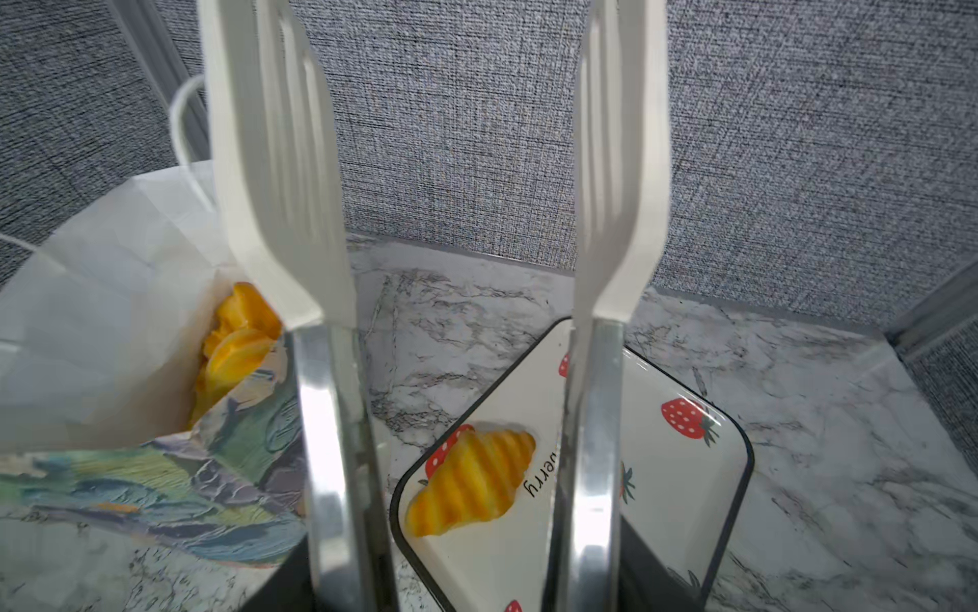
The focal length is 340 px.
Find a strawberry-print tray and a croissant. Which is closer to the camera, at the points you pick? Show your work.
Strawberry-print tray: at (687, 455), depth ≈ 39.5 cm
Croissant: at (470, 491), depth ≈ 32.8 cm
Depths: 32.8 < 39.5
Closer: croissant
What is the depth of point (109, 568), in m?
0.318
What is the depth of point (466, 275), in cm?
58.8
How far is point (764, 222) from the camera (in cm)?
50.0
